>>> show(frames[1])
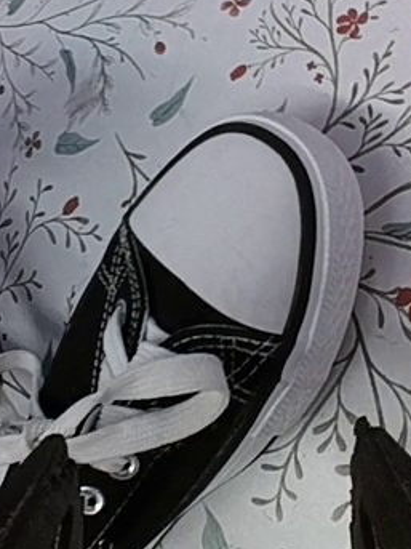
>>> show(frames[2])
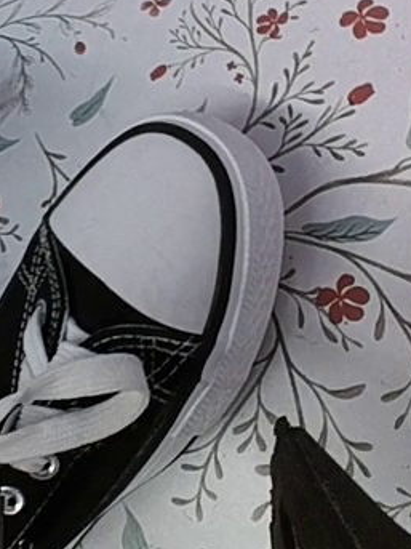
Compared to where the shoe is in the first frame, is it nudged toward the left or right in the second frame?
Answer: Left.
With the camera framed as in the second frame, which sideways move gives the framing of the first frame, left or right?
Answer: Left.
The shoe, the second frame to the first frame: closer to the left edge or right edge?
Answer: Right edge.
